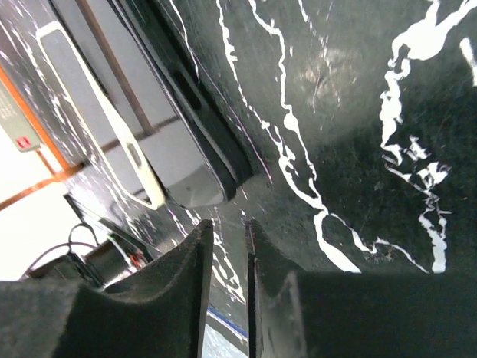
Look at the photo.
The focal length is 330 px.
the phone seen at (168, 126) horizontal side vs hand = left
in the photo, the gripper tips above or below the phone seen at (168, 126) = below
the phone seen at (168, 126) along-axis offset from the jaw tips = 0.056 metres
